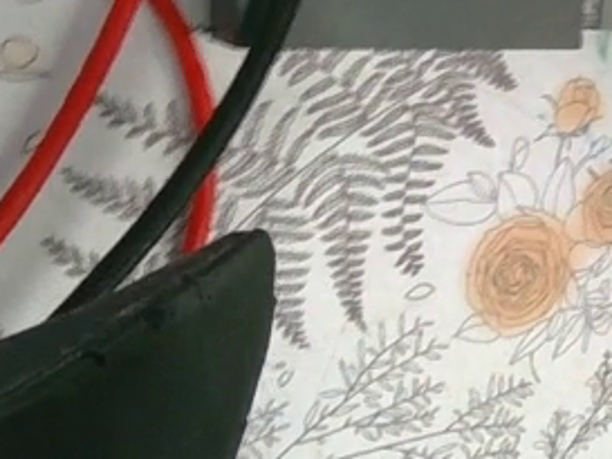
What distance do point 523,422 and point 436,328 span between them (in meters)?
0.053

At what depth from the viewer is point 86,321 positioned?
115 millimetres

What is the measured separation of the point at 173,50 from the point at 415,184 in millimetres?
80

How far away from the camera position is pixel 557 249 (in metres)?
0.314

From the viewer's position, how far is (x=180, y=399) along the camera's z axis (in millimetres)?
125

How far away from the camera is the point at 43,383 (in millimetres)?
97

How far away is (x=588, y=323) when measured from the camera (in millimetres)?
328

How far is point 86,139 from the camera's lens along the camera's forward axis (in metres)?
0.257

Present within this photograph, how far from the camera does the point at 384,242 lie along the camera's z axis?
0.958 ft

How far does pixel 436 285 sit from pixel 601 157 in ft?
0.232

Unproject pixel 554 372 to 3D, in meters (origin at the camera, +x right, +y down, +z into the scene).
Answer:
(0.085, 0.050, 0.328)

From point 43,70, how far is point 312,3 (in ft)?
0.212

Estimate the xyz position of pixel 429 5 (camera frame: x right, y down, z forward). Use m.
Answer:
(0.032, -0.058, 0.249)

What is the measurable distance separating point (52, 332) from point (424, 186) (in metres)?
0.190

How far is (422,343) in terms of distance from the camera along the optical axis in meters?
0.306

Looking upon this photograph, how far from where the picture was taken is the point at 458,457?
0.323m

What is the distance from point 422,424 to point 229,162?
0.107 m

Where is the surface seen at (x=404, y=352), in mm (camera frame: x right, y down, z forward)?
(31, 38, 305)
